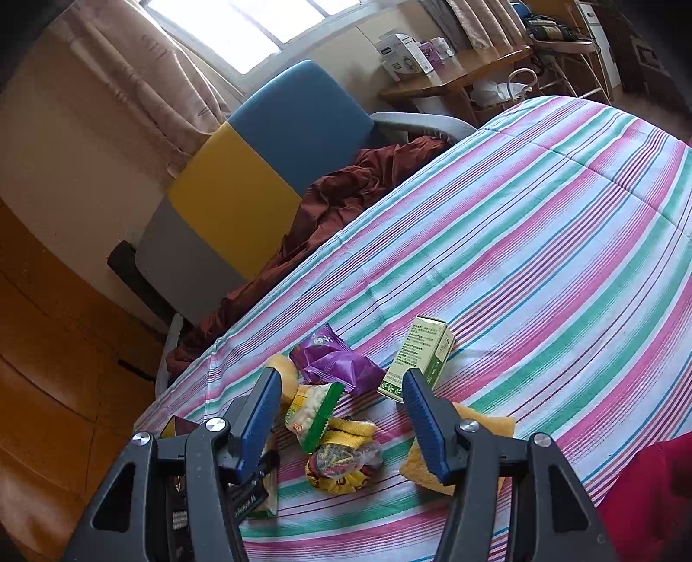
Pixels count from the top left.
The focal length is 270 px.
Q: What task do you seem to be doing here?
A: Picking up or sorting small items on a table
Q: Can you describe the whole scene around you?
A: I'm looking at a tilted view of a room with a table covered by a cloth striped in pink, green, white and blue, with small packets and a carton near my gripper. Behind it is a blue, yellow and grey chair with a dark reddish-brown cloth draped on it. Further back are a bright window with curtains and a wooden table with boxes on it.
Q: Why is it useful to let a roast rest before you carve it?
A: Resting helps the meat keep more of its juices when it is cut.
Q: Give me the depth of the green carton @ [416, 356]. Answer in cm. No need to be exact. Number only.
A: 20
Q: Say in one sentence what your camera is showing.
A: Black and blue gripper fingers are over a table with a striped cloth, where a few packets, a small green and white carton and a yellow sponge-like piece lie, with a chair behind.
